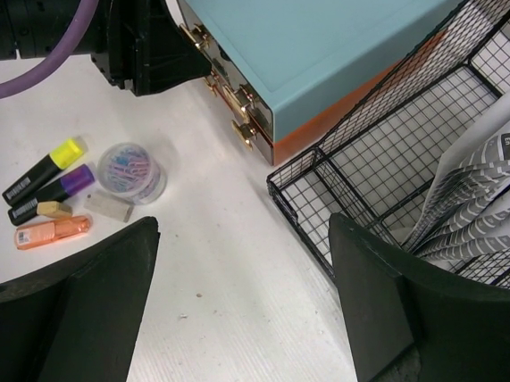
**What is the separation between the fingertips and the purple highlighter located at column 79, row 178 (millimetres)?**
331 millimetres

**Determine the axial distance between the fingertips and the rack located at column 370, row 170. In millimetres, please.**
185 millimetres

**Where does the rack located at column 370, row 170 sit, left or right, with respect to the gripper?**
Right

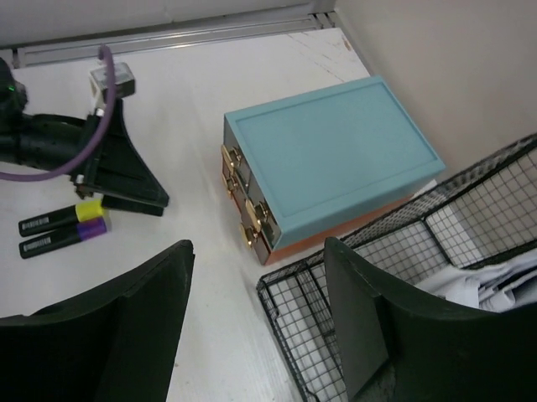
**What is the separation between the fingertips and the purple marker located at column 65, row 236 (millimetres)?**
388 millimetres

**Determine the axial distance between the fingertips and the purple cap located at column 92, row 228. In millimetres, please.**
179 millimetres

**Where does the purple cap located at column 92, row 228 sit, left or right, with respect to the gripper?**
Left

